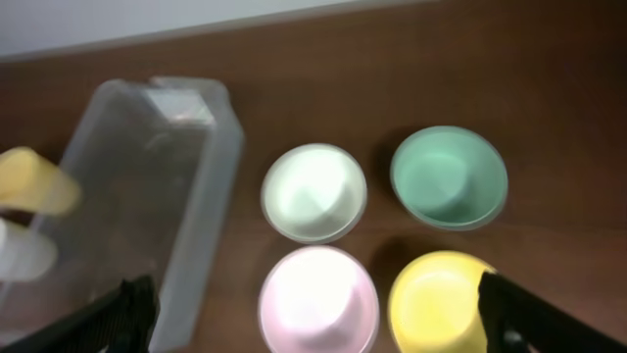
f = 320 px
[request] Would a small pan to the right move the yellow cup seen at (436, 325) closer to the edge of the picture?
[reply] No.
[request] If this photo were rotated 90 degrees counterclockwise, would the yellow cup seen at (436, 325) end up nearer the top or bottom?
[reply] Top.
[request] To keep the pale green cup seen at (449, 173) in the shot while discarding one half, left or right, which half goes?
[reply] Left.
